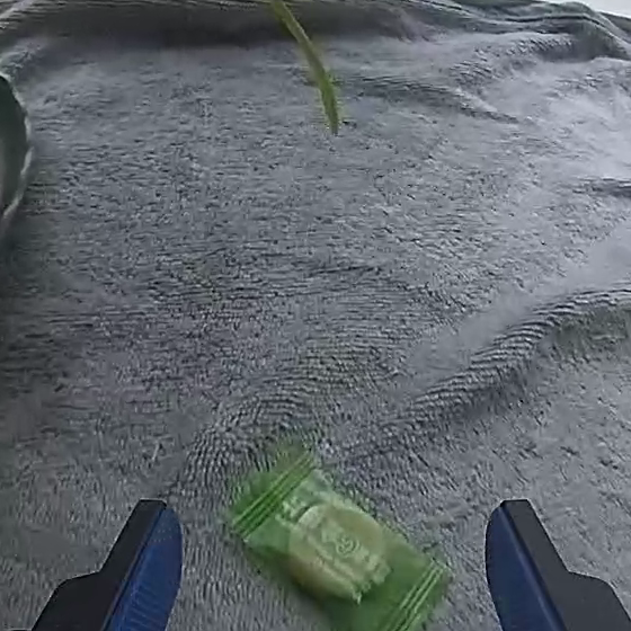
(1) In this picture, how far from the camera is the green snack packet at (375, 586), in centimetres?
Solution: Around 13.7 cm.
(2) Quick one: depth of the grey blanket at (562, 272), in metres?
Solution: Around 0.206 m.
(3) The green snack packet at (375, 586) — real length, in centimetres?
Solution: Around 4.8 cm.
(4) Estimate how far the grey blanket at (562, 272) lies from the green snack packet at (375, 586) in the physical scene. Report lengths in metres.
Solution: Around 0.118 m.
